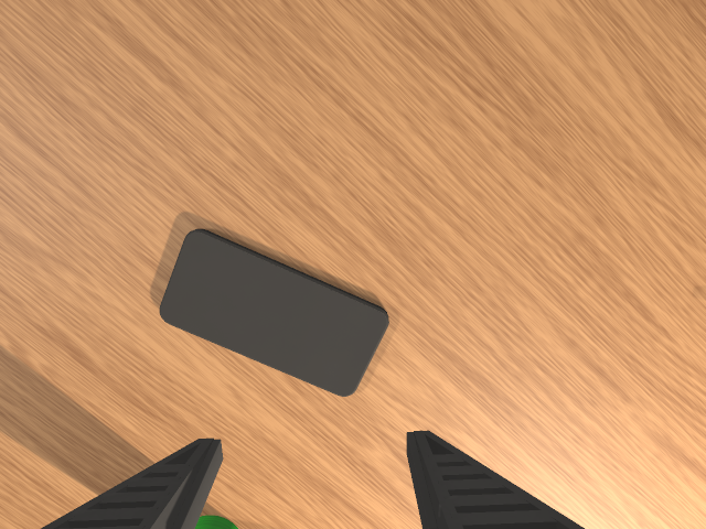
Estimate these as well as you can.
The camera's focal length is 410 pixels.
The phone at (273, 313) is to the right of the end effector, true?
no
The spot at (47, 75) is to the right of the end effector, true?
no
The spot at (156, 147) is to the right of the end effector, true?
no
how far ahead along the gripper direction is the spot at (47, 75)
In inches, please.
8.3 in
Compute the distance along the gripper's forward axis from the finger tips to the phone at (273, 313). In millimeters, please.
190 mm
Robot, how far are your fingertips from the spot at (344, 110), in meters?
0.227 m
